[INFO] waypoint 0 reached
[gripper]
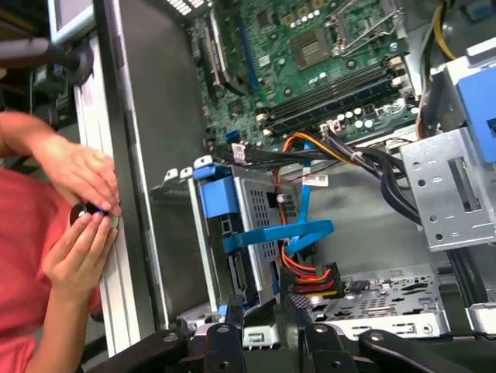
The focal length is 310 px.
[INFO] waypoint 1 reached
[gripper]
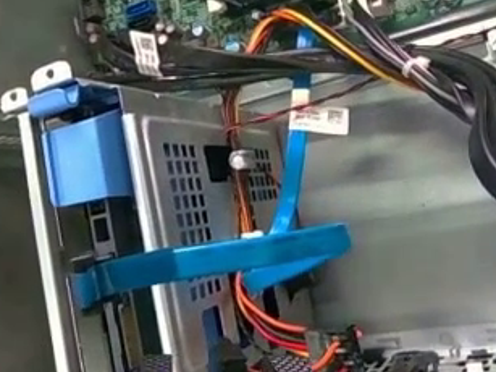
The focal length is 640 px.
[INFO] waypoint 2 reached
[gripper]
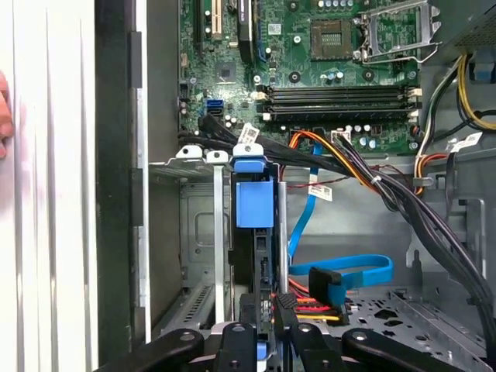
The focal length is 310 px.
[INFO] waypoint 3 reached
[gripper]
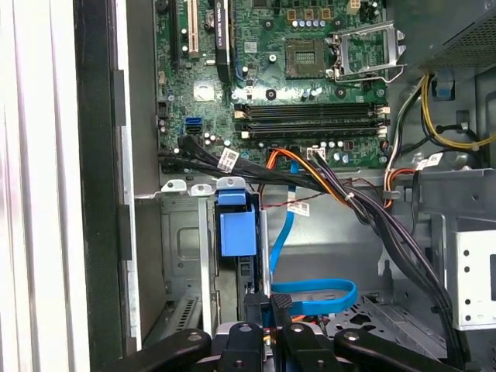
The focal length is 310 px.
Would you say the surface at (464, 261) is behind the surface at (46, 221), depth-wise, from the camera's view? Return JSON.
{"answer": false}
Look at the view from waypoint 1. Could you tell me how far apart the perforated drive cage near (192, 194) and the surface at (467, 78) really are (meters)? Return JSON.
{"answer_m": 0.108}
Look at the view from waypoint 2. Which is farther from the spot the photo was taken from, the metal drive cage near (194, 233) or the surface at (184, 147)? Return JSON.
{"answer": "metal drive cage near (194, 233)"}
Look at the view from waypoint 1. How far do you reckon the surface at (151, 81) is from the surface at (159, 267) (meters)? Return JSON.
{"answer_m": 0.153}
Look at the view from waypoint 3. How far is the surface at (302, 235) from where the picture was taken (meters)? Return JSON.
{"answer_m": 0.351}
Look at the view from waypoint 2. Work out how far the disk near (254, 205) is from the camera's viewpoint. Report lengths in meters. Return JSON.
{"answer_m": 0.178}
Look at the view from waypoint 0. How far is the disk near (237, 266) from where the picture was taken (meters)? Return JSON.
{"answer_m": 0.234}
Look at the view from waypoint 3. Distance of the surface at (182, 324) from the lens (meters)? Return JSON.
{"answer_m": 0.266}
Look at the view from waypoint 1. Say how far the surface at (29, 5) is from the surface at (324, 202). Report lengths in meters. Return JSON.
{"answer_m": 0.187}
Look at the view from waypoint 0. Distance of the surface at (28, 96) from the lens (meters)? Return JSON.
{"answer_m": 2.134}
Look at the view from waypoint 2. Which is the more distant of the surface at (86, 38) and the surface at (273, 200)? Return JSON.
{"answer": "surface at (86, 38)"}
